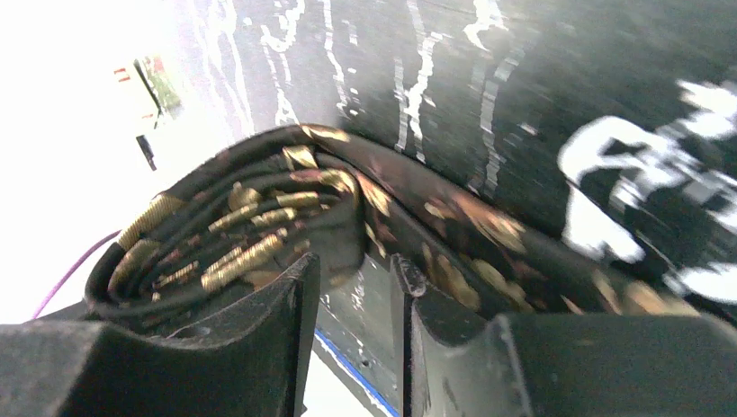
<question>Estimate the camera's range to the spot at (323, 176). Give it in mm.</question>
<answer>Approximately 169 mm.</answer>
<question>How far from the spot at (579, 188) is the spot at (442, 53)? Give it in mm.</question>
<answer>Straight line: 51 mm.</answer>
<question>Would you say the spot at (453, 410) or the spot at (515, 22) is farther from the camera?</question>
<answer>Looks like the spot at (515, 22).</answer>
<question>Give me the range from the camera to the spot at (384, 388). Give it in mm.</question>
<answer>About 296 mm.</answer>
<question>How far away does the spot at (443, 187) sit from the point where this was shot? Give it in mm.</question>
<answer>Its depth is about 129 mm.</answer>
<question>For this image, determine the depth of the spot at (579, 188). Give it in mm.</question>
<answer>Roughly 96 mm from the viewpoint.</answer>
